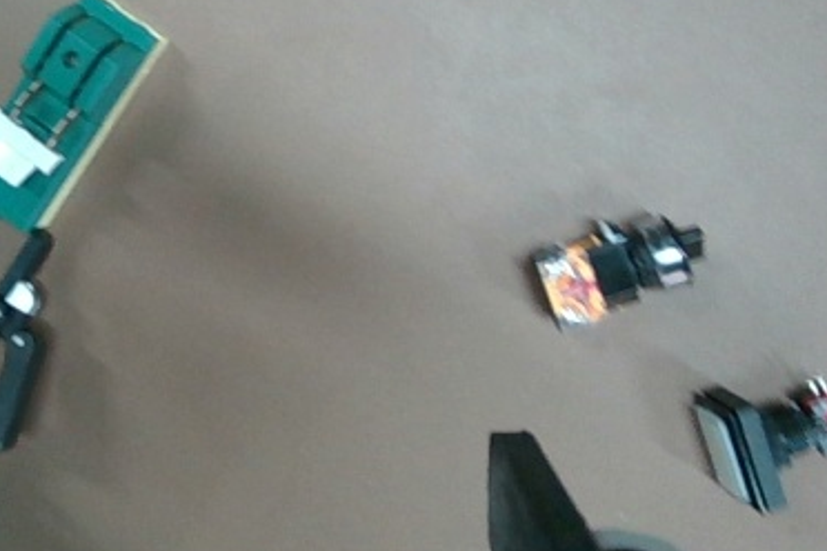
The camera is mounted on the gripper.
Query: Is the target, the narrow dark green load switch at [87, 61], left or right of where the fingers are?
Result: Left, that's it.
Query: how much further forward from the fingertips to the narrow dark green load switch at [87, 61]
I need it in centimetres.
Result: I'd say 24.8cm.
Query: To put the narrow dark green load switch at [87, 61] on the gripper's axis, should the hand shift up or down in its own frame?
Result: Move the gripper up.
